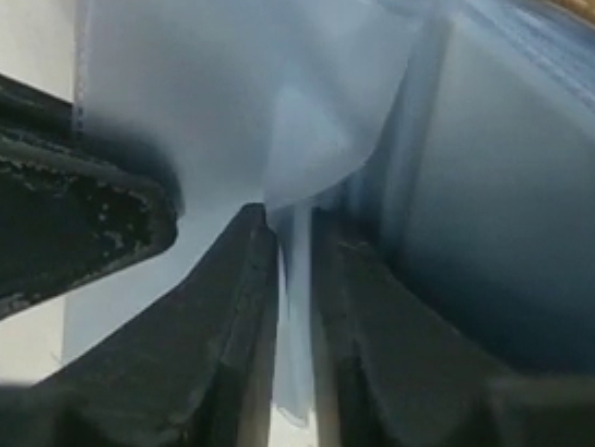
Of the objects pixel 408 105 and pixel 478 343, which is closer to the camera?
pixel 478 343

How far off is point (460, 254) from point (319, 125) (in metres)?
0.026

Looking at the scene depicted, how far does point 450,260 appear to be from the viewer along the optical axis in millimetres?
121

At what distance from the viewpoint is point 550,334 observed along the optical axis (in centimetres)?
11.4

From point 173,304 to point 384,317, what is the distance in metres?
0.023

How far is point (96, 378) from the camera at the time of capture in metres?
0.083

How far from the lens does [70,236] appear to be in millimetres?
141

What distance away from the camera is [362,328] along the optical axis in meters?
0.099

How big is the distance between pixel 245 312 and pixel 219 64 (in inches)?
1.81

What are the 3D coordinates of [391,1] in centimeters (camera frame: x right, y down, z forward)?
(1.1, -2.7, 11.3)

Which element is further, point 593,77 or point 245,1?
point 245,1

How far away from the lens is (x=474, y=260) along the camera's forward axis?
0.118 metres

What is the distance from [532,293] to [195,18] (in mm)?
62

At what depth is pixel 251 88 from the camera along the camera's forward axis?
0.440 ft

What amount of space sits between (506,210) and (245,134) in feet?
0.141

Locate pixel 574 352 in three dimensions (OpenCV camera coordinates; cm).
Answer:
(3.3, 1.5, 11.3)

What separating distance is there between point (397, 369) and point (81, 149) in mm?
74

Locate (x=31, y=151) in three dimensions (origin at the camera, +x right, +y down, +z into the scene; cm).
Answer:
(-3.7, -1.0, 13.2)

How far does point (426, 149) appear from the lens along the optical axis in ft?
0.384

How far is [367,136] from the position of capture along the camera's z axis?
122mm
